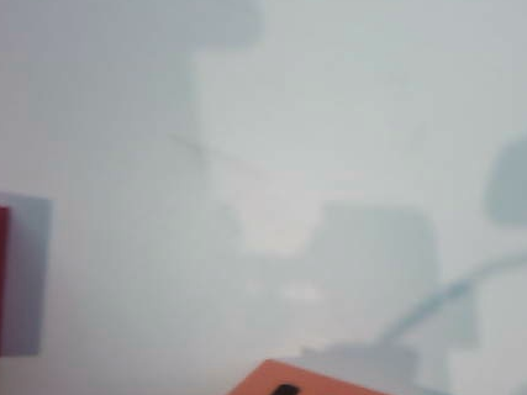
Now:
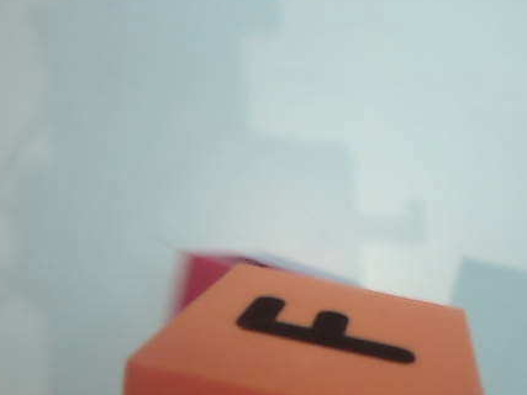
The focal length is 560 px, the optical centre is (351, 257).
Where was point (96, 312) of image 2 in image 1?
out of view
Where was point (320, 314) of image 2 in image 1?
on the gripper
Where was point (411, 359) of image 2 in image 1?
on the gripper
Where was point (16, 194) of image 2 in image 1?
out of view
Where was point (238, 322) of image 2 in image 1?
on the gripper
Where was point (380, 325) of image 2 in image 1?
moved
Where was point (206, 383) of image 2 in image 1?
moved
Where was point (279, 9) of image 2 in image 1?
out of view
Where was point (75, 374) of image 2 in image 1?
out of view
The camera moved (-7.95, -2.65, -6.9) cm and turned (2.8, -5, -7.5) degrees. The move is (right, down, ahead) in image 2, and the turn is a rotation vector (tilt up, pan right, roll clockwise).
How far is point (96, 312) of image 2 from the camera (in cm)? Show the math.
Same point in image 1: out of view, so can't triangulate
Depth by eye ~ 28.9 cm
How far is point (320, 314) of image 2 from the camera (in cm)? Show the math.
Same point in image 1: it moves with the camera, so can't triangulate
Depth by eye ~ 10.3 cm
